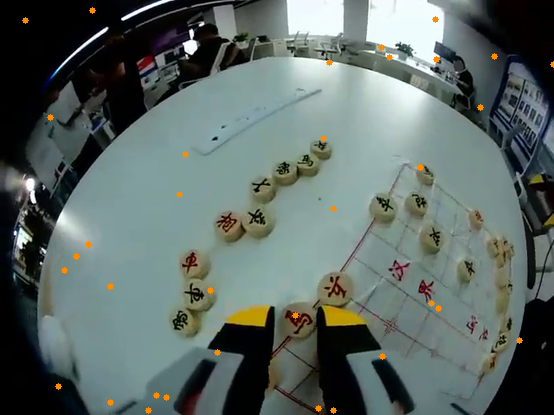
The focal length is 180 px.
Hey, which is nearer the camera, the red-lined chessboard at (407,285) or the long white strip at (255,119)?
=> the red-lined chessboard
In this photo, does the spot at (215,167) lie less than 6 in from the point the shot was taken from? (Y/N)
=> N
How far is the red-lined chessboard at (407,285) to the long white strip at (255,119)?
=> 12.1 in
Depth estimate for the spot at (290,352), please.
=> 4.4 in
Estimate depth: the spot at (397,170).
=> 7.5 in
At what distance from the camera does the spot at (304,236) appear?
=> 6.2 in
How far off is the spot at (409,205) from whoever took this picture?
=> 6.2 in
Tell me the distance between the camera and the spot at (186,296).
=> 4.8 in
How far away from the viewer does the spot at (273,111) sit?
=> 10.8 in
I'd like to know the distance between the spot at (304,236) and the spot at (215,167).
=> 5.7 in
